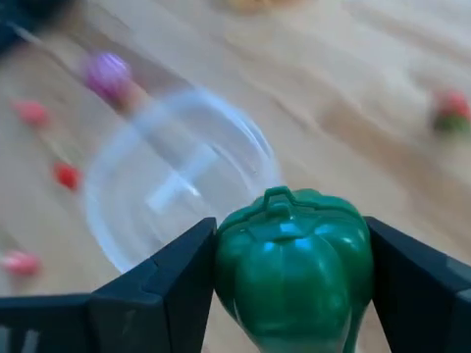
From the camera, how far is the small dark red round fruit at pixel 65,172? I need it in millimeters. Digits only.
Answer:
389
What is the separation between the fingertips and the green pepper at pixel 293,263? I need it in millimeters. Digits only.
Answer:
32
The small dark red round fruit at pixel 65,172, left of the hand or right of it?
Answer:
left
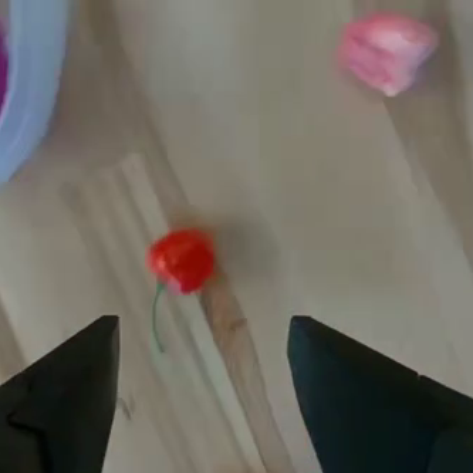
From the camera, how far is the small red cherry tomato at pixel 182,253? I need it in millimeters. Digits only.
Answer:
174
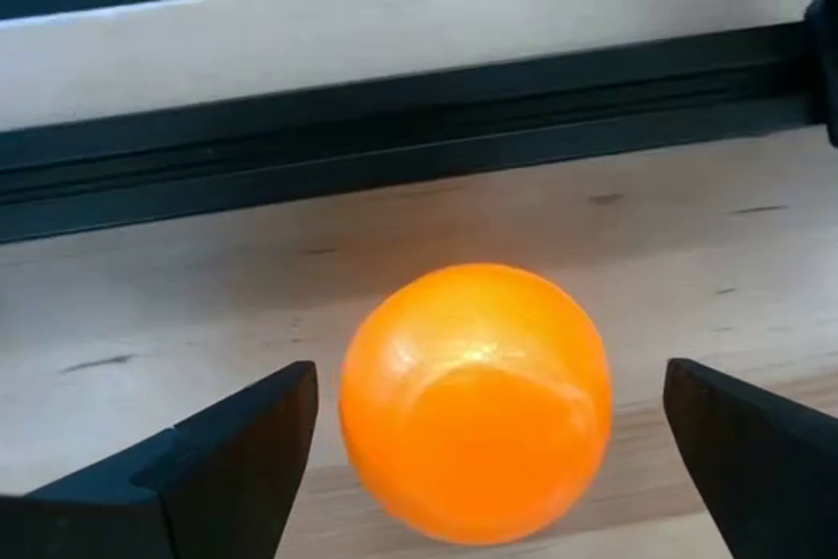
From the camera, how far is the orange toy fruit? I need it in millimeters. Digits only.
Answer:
80
